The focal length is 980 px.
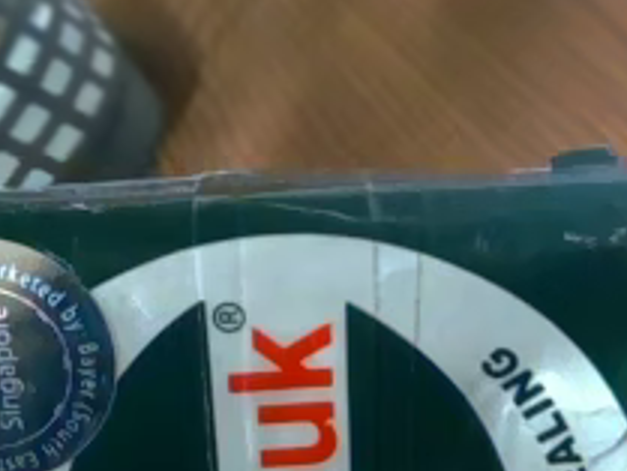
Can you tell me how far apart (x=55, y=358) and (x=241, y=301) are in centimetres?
1.4

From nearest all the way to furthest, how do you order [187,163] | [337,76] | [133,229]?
[133,229], [337,76], [187,163]

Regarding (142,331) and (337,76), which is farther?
(337,76)

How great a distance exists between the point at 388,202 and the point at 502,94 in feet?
1.101

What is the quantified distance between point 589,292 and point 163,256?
0.029m

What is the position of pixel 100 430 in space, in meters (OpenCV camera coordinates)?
(-0.015, 0.014, 0.067)

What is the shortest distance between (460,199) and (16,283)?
0.031 m

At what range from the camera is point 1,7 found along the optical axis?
50.6 cm

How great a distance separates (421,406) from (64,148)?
507 mm

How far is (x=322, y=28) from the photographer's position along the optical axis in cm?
51.2

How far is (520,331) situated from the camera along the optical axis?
0.221ft

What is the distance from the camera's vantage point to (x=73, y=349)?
0.066m

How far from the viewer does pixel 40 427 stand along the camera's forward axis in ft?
0.219

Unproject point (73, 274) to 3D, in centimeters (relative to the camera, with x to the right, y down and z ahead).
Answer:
(-1.6, 0.3, 6.6)

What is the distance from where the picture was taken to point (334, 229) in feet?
0.218

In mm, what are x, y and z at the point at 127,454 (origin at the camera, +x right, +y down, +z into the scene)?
(-13, 15, 67)

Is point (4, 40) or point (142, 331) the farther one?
point (4, 40)

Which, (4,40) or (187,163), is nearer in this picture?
(4,40)

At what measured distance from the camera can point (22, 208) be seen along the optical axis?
2.58 inches

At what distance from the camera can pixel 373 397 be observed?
0.221ft

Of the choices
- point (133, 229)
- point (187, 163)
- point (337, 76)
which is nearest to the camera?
point (133, 229)

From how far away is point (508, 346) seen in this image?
0.221 ft
